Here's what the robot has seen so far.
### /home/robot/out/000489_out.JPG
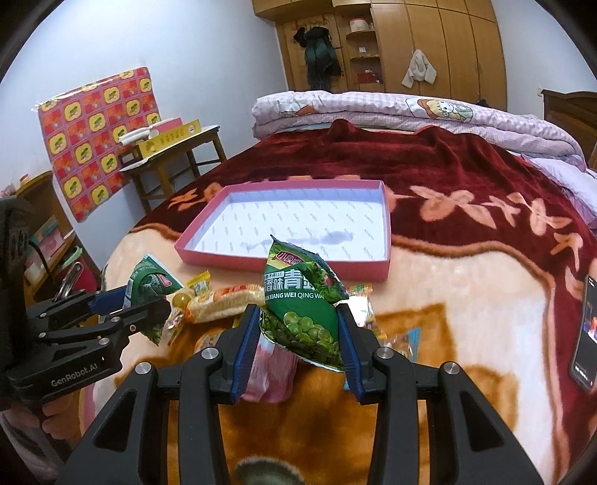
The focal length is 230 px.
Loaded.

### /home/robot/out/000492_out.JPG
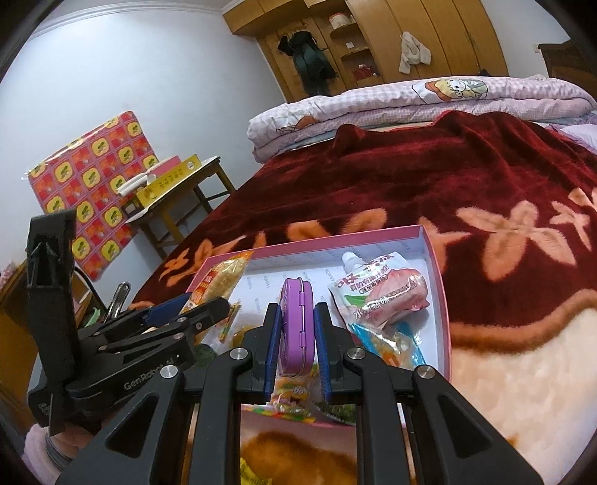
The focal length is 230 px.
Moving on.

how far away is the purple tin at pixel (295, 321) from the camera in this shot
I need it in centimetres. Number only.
11.1
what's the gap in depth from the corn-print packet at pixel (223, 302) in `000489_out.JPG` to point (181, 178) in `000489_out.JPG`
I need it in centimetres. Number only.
135.5
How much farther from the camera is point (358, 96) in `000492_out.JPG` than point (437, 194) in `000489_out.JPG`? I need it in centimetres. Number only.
39.4
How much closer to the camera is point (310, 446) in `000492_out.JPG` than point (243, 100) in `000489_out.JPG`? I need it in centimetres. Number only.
197.7
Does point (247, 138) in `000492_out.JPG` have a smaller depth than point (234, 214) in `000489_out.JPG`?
No.
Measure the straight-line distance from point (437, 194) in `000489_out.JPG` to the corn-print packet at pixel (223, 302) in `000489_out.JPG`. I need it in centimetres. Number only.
38.5
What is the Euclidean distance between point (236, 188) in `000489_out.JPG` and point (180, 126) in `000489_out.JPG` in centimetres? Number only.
116.7
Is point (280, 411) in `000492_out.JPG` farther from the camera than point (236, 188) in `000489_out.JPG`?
No.
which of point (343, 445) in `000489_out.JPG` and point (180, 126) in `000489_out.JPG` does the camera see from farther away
point (180, 126) in `000489_out.JPG`
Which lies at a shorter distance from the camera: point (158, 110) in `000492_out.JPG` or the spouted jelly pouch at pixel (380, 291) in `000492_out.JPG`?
spouted jelly pouch at pixel (380, 291) in `000492_out.JPG`
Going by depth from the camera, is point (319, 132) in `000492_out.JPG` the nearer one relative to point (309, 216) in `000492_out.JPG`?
No.
